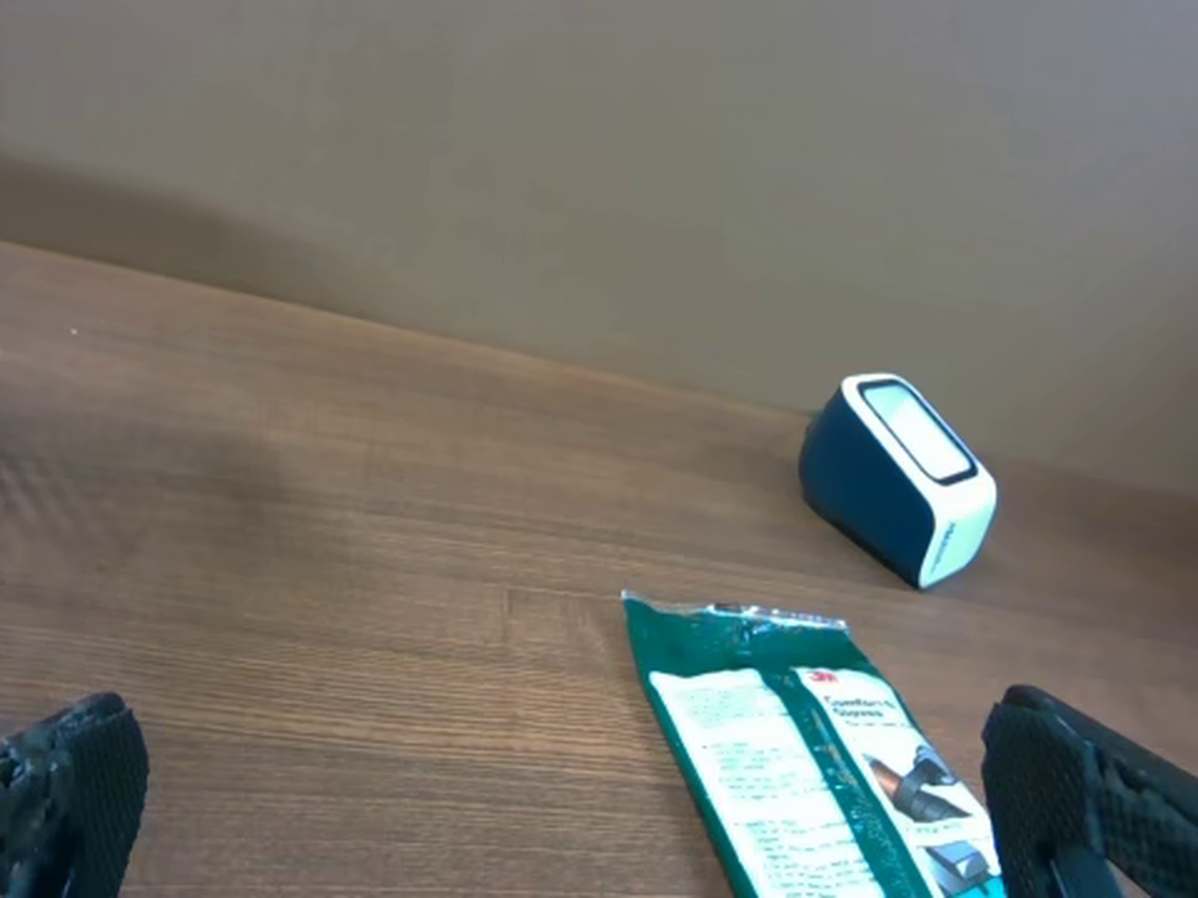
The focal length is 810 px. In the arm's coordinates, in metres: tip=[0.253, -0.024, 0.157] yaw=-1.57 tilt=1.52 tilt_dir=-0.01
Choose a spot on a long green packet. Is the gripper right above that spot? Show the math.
Long green packet: at (844, 814)
Where the gripper would land: below the picture
Error right in the picture ≈ 0.156 m
Error up in the picture ≈ 0.132 m
Picture right, in the arm's axes = (cos(yaw), sin(yaw)) = (cos(-1.57), sin(-1.57)) = (0.001, -1.000)
Picture up, in the arm's axes = (-sin(yaw), cos(yaw)) = (1.000, 0.001)
Move = error right * picture right + error up * picture up = 0.156 * (0.001, -1.000) + 0.132 * (1.000, 0.001) = (0.132, -0.156) m
Target = tip + move = (0.253, -0.024) + (0.132, -0.156) = (0.385, -0.180) m
Length of the move = sqrt(0.132^2 + (-0.156)^2) = 0.204 m
Lined up (within 0.02 m)? 0.204 >= 0.02, so no
